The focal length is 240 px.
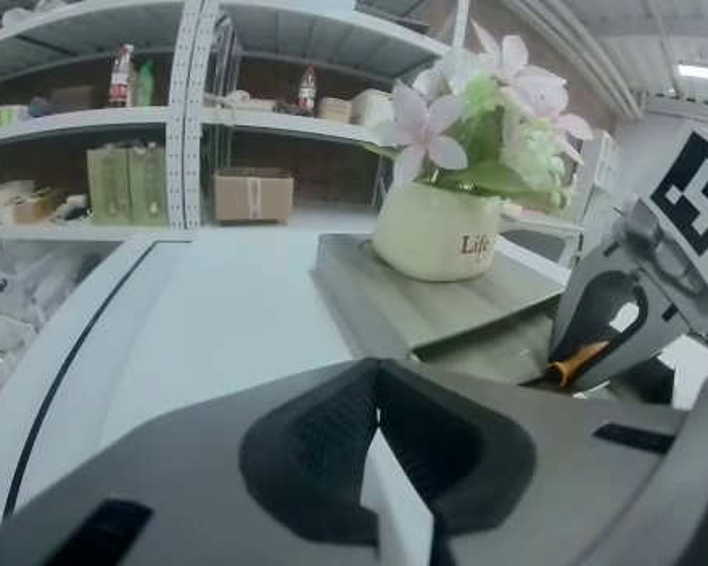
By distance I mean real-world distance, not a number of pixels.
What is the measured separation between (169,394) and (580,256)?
332.7 cm

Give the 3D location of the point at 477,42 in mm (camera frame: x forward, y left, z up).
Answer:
(1147, -920, 1776)

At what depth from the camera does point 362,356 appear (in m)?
0.185

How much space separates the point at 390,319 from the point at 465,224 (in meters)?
0.101

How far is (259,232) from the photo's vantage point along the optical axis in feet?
1.269

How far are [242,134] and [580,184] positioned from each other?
353.1 centimetres

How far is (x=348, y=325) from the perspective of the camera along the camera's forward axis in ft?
0.693

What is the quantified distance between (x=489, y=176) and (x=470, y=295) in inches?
3.87

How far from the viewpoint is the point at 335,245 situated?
9.74 inches

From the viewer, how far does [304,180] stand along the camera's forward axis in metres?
1.388

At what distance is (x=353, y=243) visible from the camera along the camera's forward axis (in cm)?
25.3

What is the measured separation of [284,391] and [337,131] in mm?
888

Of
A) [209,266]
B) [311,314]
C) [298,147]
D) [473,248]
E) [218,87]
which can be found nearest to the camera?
[473,248]

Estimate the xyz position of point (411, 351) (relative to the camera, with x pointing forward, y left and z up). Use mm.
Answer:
(134, -31, -39)

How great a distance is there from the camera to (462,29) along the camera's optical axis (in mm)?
616

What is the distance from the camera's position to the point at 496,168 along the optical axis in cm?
12.6

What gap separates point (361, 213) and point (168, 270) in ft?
3.739

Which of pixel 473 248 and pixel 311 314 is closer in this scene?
pixel 473 248

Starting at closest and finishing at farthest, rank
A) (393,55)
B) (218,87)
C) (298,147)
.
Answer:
(393,55) < (218,87) < (298,147)

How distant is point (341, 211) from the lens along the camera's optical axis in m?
1.266

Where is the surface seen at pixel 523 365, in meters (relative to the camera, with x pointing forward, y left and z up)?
(0.179, -0.142, -0.075)

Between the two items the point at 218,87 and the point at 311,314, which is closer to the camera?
the point at 311,314

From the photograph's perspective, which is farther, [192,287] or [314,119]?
[314,119]
